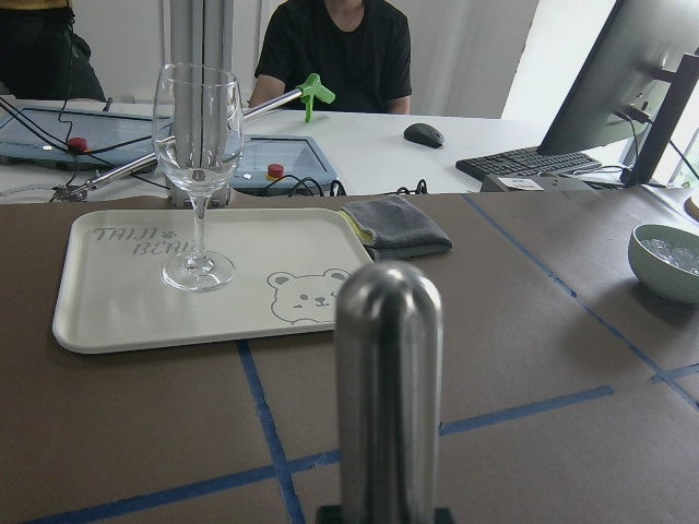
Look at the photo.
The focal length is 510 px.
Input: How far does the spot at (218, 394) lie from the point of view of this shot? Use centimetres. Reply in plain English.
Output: From where the picture was taken, the spot at (218, 394) is about 44.4 centimetres away.
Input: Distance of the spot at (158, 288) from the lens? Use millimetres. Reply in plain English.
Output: From where the picture was taken, the spot at (158, 288) is about 545 millimetres away.
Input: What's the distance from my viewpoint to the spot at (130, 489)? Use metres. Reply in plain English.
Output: The distance between the lens and the spot at (130, 489) is 0.359 metres.
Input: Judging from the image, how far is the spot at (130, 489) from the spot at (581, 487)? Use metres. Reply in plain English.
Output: distance from the spot at (130, 489) to the spot at (581, 487) is roughly 0.364 metres
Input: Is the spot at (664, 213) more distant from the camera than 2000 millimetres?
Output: No.
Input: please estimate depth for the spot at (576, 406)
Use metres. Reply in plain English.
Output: From the lens, the spot at (576, 406) is about 0.521 metres away.
